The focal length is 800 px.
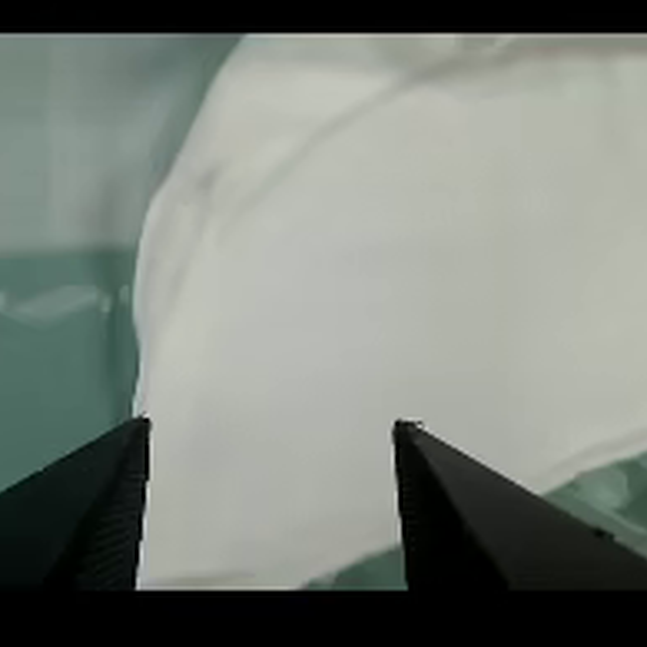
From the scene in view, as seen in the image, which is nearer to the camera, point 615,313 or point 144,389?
point 144,389

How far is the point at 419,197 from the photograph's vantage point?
0.285 meters

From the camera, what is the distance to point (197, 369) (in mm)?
264

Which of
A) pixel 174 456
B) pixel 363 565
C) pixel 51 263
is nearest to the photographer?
pixel 51 263

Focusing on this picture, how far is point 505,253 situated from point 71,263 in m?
0.178

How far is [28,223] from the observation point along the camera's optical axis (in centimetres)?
21.0

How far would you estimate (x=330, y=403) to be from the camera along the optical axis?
308 millimetres

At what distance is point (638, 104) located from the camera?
32.8 centimetres

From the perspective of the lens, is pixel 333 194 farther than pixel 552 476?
No

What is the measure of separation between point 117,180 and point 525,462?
0.272 metres

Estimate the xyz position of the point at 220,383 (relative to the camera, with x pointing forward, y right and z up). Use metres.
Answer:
(0.272, -0.035, -0.021)

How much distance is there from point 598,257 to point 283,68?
0.631 ft

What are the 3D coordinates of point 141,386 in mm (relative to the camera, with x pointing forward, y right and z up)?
(255, -59, -20)

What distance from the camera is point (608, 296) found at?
1.251ft

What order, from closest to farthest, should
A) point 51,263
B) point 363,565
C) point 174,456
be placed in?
point 51,263, point 174,456, point 363,565

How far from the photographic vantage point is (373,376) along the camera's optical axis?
0.314m

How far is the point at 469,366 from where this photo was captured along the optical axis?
0.346 m

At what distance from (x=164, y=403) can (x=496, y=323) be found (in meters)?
0.152

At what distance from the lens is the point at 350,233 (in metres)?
0.274

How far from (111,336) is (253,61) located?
9.2cm

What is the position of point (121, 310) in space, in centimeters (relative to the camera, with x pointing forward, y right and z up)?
(23.8, -6.1, 0.4)

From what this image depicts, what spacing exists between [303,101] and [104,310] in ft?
0.285

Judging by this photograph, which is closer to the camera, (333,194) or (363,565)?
(333,194)
